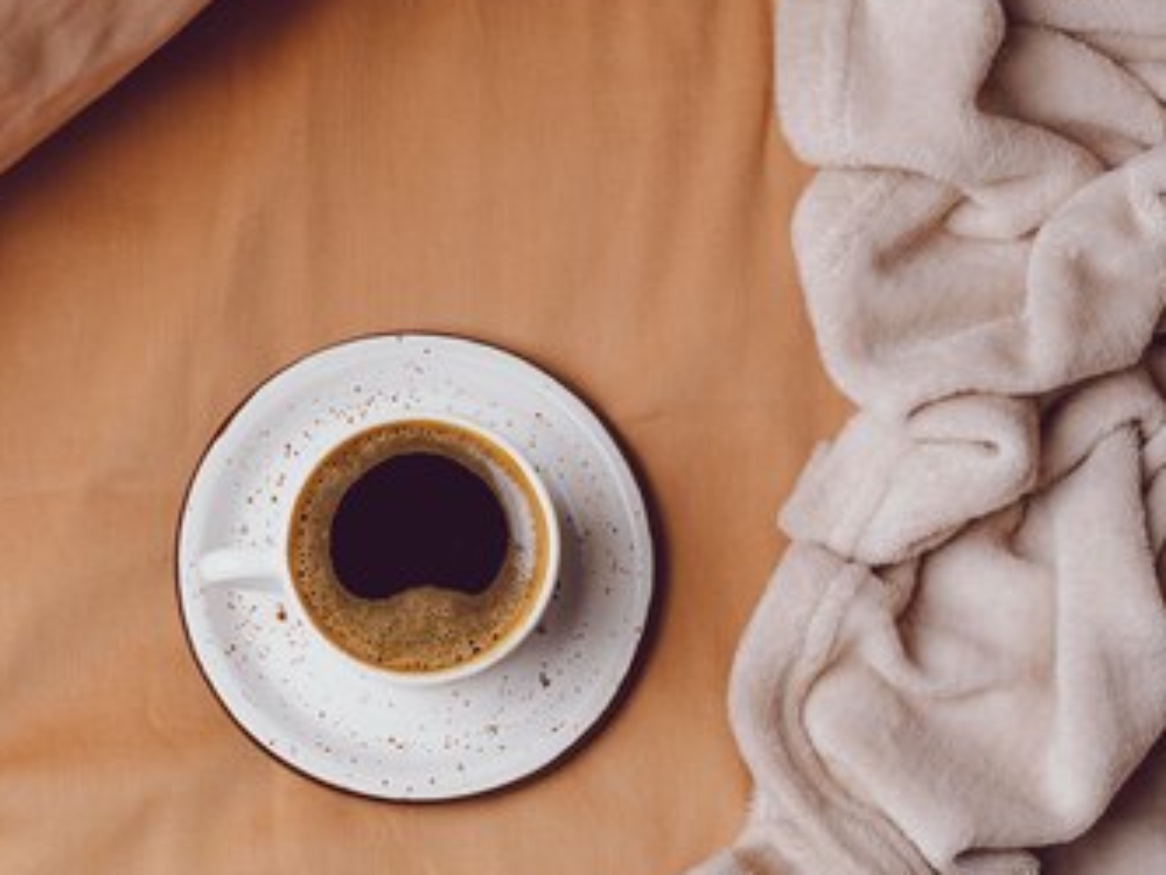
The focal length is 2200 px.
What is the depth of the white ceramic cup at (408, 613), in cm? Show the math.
Edge pixels: (195, 565), (560, 563)
Real size ≈ 13.1 cm
Size in pixels = √((560 - 195)² + (565 - 563)²) = 365 px
Depth = focal length · real size / size in pixels = 2200 · 13.1 / 365 = 79.0 cm
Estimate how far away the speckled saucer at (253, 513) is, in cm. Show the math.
Edge pixels: (174, 566), (657, 566)
Real size ≈ 18.7 cm
Size in pixels = 657 - 174 = 483 px
Depth = focal length · real size / size in pixels = 2200 · 18.7 / 483 = 85.2 cm
